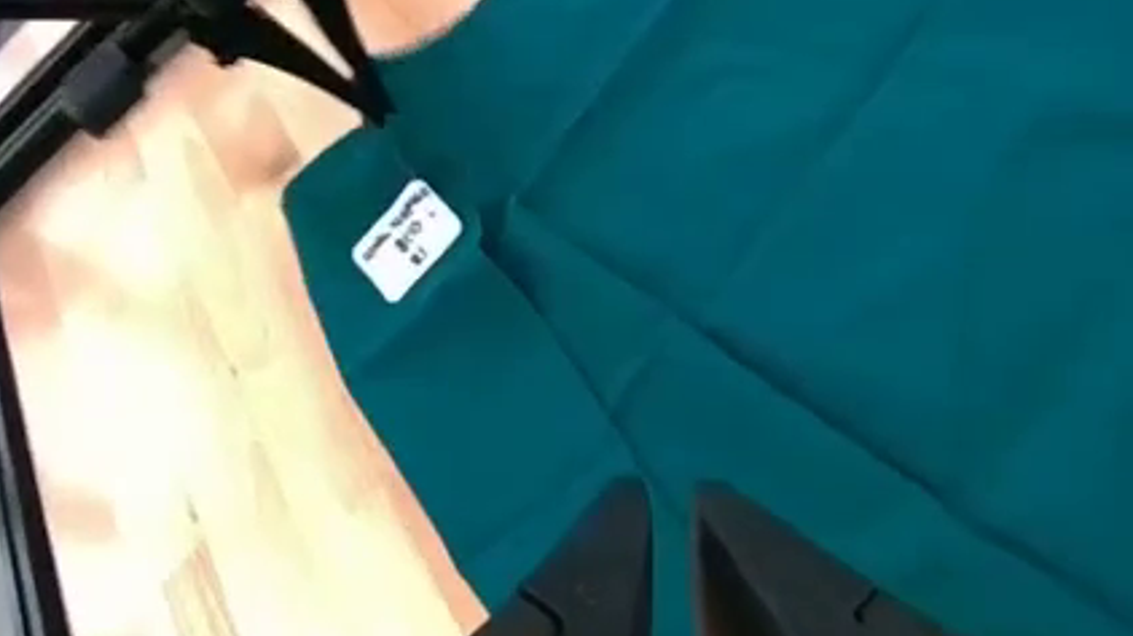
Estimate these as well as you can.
Q: Where would you grab the cloth seen at [949, 178], its right or left side, to pull it in toward the middle of the image?
A: left
Q: Could the gripper sweep through the whole left half of the photo and hit the part of the cloth seen at [949, 178]?
A: no
